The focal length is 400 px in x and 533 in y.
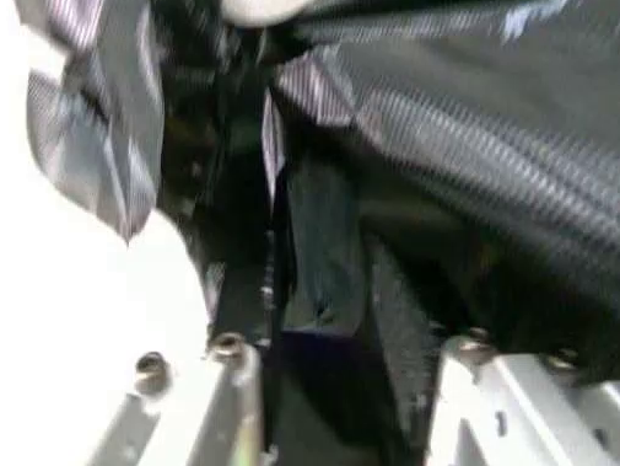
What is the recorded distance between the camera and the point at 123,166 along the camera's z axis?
4.43 inches

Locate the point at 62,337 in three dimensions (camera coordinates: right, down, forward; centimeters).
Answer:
(-12.7, 4.0, 19.2)

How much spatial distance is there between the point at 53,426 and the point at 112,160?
6.81 inches

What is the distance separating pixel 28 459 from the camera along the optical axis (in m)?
0.230

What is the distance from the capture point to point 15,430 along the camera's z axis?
22.0 centimetres

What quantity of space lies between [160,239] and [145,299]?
0.027m

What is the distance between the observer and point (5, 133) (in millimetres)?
152

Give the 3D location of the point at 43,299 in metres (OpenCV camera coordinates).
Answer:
(-0.130, 0.024, 0.184)

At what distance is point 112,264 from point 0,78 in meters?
0.069

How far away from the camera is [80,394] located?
0.208m

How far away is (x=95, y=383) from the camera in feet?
0.671

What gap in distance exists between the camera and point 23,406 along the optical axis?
0.212 meters

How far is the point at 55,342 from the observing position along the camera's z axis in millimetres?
193

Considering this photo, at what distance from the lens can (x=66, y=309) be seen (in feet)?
0.608

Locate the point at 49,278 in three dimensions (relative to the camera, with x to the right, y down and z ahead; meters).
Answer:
(-0.123, 0.016, 0.179)

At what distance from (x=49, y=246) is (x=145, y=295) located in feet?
0.149
